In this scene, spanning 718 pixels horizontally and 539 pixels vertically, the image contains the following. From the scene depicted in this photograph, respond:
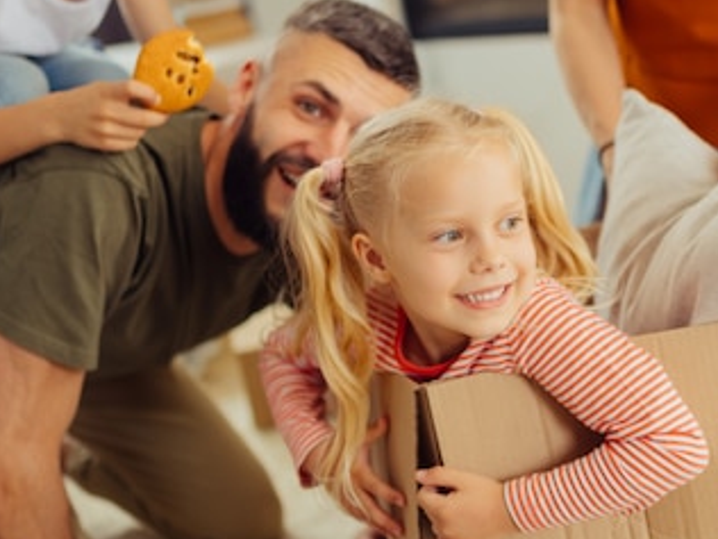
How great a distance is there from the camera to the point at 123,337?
172 centimetres

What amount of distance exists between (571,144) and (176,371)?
1361 mm

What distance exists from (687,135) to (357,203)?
409 millimetres

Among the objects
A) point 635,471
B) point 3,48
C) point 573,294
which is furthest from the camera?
point 3,48

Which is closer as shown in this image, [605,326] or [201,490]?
[605,326]

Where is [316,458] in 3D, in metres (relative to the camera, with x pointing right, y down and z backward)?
(-0.04, 0.18, -1.36)

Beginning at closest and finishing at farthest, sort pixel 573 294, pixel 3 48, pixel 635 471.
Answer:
1. pixel 635 471
2. pixel 573 294
3. pixel 3 48

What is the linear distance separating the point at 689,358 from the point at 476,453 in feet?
0.63

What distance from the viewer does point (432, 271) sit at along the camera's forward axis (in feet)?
4.07

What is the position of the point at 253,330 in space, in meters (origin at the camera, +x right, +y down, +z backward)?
(-0.19, 0.11, -2.59)

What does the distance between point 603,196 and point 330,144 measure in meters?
0.51

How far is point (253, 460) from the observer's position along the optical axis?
6.66 ft

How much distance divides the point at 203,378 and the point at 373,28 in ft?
4.49

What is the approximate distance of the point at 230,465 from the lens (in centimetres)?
199

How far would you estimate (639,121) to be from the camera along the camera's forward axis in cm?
154

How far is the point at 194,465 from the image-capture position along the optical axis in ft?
6.49

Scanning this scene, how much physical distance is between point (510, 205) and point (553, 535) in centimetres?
28

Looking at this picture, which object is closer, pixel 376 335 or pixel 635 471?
pixel 635 471

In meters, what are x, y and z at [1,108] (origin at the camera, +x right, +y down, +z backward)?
(-0.40, -0.18, -1.60)

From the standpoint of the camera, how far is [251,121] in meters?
1.63

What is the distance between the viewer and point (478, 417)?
1.18 metres

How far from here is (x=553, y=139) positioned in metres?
3.19

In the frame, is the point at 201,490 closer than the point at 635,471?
No
